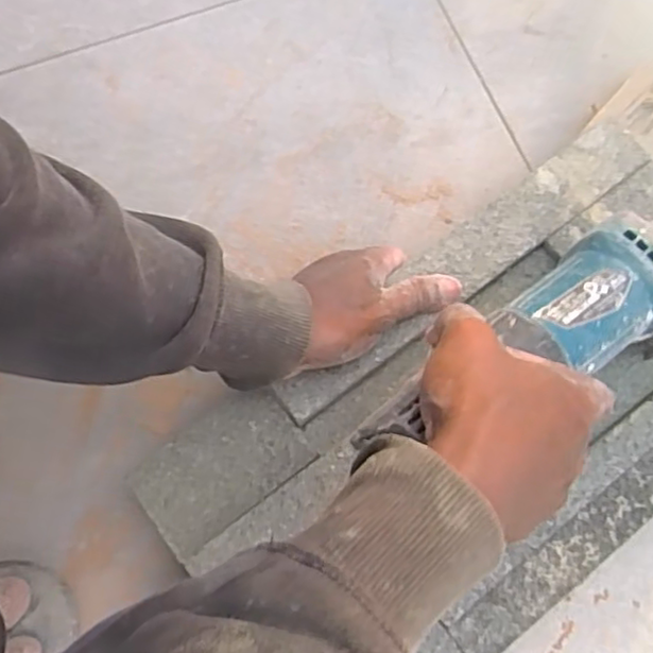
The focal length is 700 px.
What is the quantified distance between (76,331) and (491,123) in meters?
0.364

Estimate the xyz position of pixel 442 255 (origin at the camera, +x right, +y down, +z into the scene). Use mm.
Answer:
(73, -45, 446)

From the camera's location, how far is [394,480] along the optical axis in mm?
255

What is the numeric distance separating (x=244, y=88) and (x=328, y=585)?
41.8cm

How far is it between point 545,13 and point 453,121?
12.4 cm

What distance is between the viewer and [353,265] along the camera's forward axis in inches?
16.14

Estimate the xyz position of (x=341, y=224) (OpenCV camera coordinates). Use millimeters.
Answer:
(11, -74, 510)

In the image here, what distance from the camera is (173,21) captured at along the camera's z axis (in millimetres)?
550

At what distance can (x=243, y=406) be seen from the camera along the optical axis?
0.430 meters

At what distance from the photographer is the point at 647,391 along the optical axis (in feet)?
1.418

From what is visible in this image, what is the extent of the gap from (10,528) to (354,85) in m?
0.397

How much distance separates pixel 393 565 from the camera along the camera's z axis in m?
0.235

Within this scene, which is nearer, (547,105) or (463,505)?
(463,505)

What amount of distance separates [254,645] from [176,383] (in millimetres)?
287

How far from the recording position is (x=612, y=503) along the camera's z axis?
1.354 feet

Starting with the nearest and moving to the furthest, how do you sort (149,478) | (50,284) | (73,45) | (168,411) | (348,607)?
1. (348,607)
2. (50,284)
3. (149,478)
4. (168,411)
5. (73,45)

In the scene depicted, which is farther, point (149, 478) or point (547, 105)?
point (547, 105)

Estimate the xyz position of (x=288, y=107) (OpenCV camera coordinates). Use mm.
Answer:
(-29, -168, 536)

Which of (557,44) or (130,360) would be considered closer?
(130,360)

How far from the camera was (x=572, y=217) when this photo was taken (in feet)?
1.503

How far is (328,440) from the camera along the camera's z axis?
16.65 inches

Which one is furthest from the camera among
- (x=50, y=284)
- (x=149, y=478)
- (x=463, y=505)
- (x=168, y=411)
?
(x=168, y=411)

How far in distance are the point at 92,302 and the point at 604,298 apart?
0.252m
